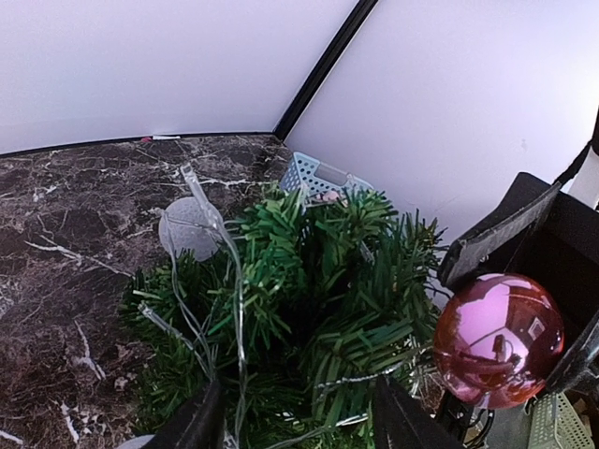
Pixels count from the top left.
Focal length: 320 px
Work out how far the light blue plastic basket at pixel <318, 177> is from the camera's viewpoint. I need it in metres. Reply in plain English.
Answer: Looking through the camera, the light blue plastic basket at pixel <318, 177> is about 0.672 m away.
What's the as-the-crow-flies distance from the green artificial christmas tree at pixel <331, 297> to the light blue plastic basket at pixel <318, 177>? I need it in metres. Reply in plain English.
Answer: The vector from the green artificial christmas tree at pixel <331, 297> to the light blue plastic basket at pixel <318, 177> has a length of 0.546 m.
